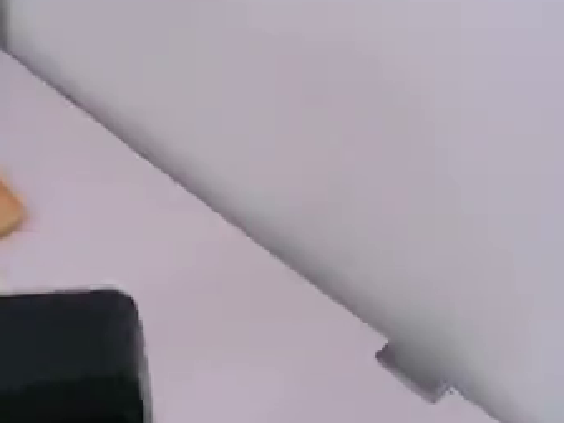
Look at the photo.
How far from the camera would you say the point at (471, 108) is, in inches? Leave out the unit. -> 19.9
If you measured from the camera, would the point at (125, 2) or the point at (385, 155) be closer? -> point at (385, 155)
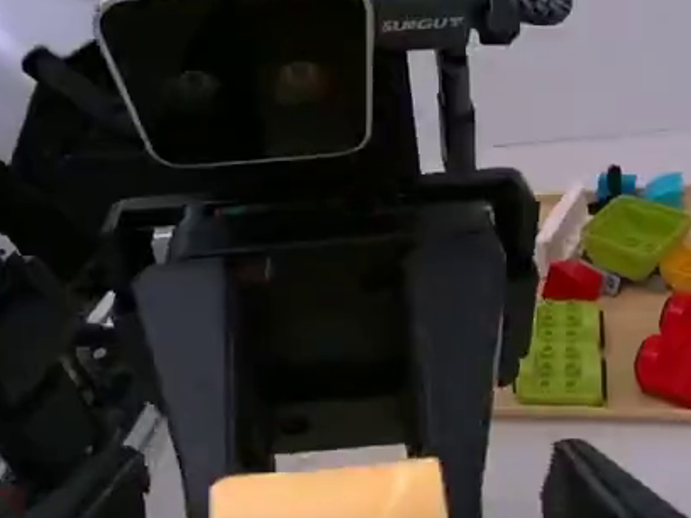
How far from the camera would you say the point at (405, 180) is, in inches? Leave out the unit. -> 6.1
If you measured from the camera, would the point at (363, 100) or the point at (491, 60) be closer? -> point at (363, 100)
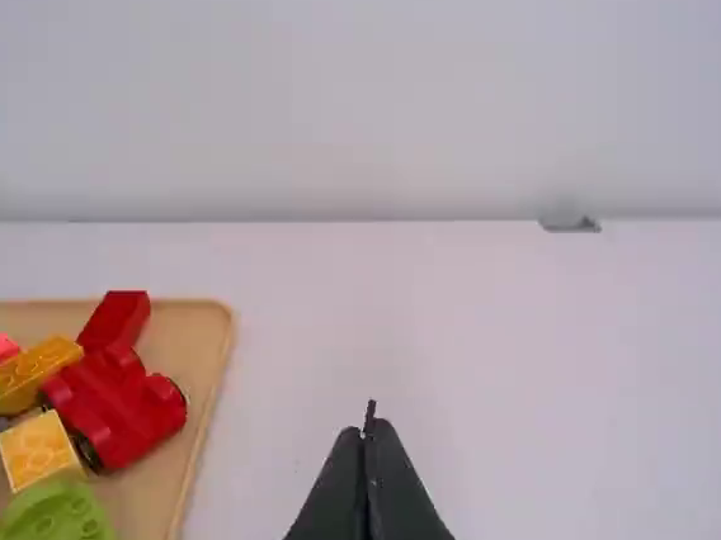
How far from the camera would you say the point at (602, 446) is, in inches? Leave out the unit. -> 12.4
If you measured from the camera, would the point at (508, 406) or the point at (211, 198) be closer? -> point at (508, 406)
